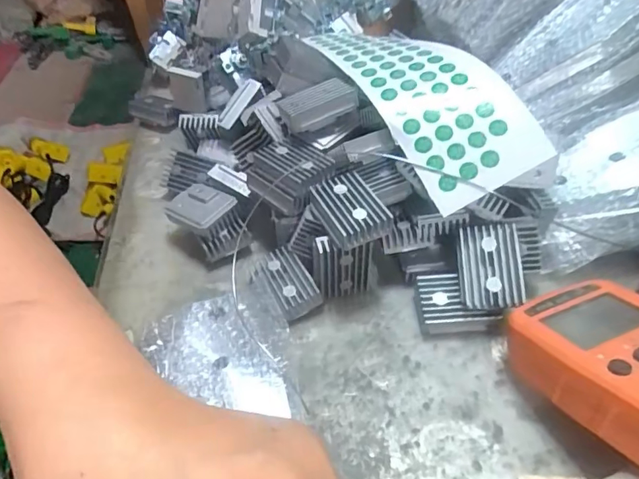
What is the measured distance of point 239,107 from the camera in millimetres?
373

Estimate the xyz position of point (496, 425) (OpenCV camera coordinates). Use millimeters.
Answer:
(87, 92, 240)

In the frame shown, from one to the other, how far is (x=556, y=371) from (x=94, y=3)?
2.788m

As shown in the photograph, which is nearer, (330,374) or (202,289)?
(330,374)

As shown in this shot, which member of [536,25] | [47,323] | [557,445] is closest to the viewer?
[47,323]

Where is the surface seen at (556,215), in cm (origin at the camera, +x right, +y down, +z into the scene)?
(14.1, -1.4, 29.0)

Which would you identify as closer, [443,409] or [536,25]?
[443,409]

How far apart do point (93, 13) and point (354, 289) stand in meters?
2.691

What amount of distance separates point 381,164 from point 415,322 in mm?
95

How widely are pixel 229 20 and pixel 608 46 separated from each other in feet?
0.989

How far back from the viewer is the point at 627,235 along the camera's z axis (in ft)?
0.964

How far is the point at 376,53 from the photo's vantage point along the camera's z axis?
32.4 cm

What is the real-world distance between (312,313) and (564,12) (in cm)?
26.2

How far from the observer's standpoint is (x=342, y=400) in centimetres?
25.3

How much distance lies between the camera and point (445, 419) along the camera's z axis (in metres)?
0.244

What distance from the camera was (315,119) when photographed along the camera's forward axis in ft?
0.999

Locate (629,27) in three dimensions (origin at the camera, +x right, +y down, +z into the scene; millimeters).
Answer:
(186, -127, 292)

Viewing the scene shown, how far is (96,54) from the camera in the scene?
2.417 metres

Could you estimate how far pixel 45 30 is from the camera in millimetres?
2431

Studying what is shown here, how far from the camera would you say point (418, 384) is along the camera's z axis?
25.8cm

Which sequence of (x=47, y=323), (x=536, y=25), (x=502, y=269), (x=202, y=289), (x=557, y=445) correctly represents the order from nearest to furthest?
(x=47, y=323), (x=557, y=445), (x=502, y=269), (x=202, y=289), (x=536, y=25)

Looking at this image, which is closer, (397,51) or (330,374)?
(330,374)

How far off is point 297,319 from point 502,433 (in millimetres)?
123
